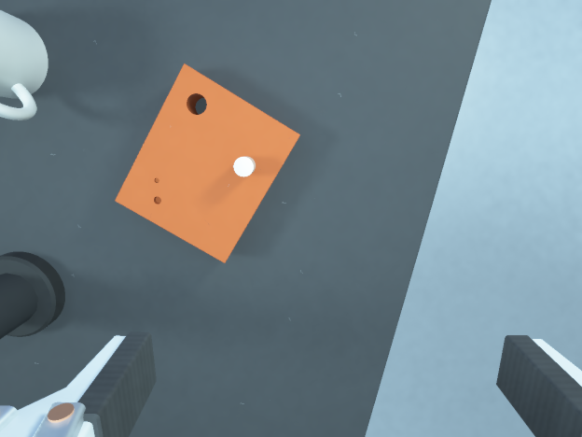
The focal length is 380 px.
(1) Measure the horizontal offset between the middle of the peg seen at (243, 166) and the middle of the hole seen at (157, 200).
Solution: Roughly 9 centimeters.
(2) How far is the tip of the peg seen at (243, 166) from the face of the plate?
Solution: Roughly 2 centimeters.
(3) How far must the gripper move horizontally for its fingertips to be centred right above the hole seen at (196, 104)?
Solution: Roughly 13 centimeters.
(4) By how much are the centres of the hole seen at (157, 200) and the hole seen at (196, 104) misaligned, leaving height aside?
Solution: Roughly 10 centimeters.
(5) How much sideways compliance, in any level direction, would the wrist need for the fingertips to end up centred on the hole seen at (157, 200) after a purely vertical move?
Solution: Roughly 14 centimeters.
